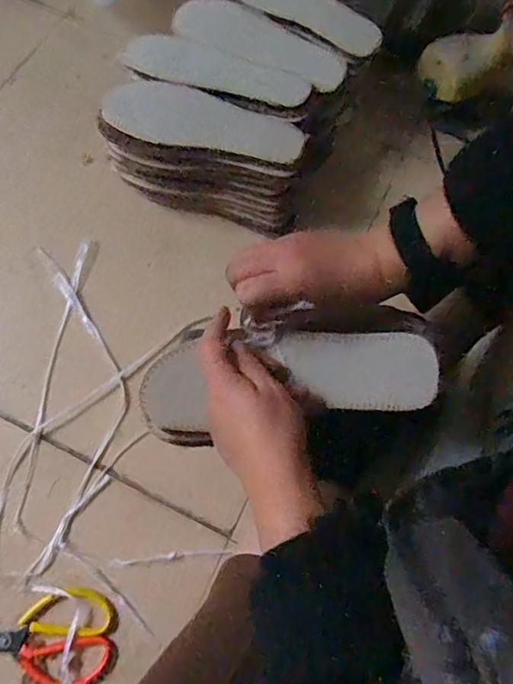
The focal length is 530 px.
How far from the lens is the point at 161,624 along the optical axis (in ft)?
1.872

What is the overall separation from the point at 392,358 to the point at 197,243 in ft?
1.266

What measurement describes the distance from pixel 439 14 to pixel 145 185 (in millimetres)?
466

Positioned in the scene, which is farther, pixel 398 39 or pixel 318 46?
pixel 398 39

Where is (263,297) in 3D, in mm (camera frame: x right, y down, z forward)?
(4, -36, 395)

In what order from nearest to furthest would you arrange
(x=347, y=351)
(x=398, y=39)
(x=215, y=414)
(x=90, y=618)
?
(x=215, y=414) → (x=347, y=351) → (x=90, y=618) → (x=398, y=39)

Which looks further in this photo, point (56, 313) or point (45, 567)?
point (56, 313)

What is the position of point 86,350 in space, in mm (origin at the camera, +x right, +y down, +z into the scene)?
(-216, 7, 665)

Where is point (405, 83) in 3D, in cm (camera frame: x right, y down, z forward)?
(22.3, -39.0, 77.0)

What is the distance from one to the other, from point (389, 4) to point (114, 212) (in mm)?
482

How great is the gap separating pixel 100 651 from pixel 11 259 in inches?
19.05

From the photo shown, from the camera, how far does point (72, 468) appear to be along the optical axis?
0.623 metres

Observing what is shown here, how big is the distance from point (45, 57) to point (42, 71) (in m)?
0.028

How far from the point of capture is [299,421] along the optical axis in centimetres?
39.2

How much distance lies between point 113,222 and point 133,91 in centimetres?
18.0

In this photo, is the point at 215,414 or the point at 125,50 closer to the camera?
the point at 215,414

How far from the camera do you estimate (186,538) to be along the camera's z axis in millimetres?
610

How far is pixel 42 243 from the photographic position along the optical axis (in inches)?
27.94

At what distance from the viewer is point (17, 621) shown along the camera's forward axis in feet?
1.886

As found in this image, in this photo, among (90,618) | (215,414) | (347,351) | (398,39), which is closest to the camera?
(215,414)

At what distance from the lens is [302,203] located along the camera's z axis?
26.70 inches

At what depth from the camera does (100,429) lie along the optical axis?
638mm

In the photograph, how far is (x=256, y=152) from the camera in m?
0.622
